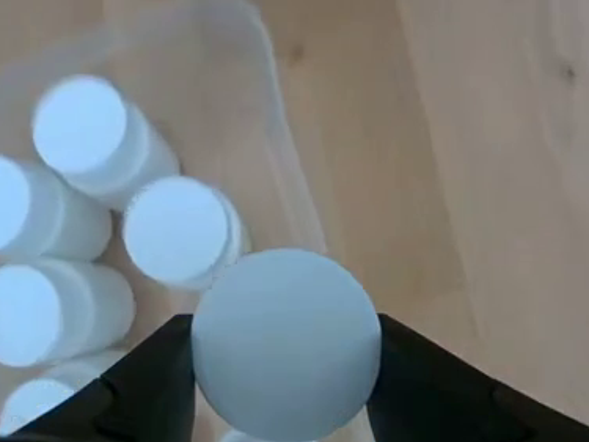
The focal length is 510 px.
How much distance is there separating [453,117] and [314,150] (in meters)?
0.07

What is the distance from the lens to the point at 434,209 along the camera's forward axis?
9.66 inches

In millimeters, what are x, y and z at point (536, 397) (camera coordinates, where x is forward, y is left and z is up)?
(234, -104, -77)

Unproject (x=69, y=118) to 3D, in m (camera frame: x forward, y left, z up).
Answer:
(0.171, 0.079, 0.036)

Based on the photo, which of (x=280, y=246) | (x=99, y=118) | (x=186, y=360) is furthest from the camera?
(x=280, y=246)

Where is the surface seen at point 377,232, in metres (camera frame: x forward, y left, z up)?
(0.244, -0.037, -0.005)

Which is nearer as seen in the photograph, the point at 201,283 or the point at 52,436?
the point at 52,436

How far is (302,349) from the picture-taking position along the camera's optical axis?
92 mm

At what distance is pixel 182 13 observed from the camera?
0.844 ft

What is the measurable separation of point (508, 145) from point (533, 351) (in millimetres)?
93

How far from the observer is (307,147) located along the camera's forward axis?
24.9 cm

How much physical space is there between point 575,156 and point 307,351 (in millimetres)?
205

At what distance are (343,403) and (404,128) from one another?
180 mm

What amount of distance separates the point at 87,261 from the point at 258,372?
0.504 feet

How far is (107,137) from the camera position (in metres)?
0.17

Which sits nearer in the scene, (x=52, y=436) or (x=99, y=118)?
(x=52, y=436)

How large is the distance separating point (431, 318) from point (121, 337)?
0.14 metres

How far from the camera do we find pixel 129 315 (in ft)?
0.74

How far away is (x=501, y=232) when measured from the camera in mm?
244

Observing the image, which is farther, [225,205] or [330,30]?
[330,30]

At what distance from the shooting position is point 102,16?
257mm

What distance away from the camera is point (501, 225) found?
24.5cm

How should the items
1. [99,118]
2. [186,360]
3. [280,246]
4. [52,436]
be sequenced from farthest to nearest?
[280,246], [99,118], [186,360], [52,436]
